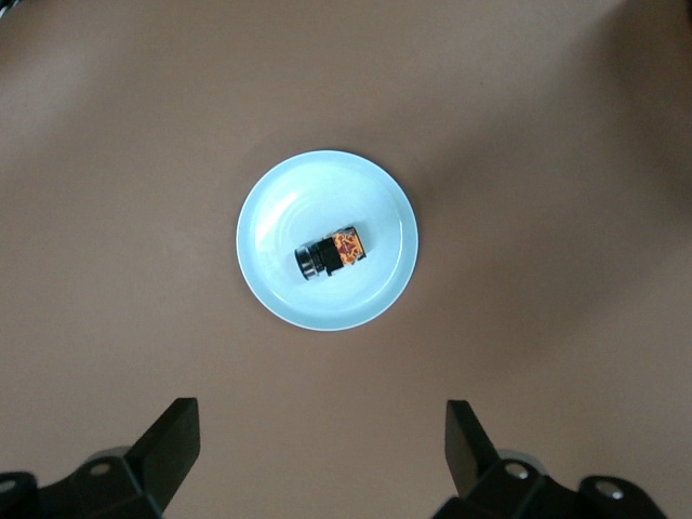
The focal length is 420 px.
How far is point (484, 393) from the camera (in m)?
0.49
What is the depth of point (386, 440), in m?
0.49
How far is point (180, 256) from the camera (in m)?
0.45
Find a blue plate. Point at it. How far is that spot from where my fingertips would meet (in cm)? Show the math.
Where the fingertips would meet: pixel (323, 422), depth ~ 16.4 cm
Blue plate: pixel (318, 194), depth ~ 42.8 cm
Ahead = object depth - fingertip depth = 42.8 - 16.4 = 26.4 cm
Right of the fingertips ~ -2.1 cm
Down from the fingertips ~ -13.4 cm
Straight-line distance = sqrt(ahead**2 + right**2 + down**2) = sqrt(26.4**2 + (-2.1)**2 + (-13.4)**2) = 29.7 cm
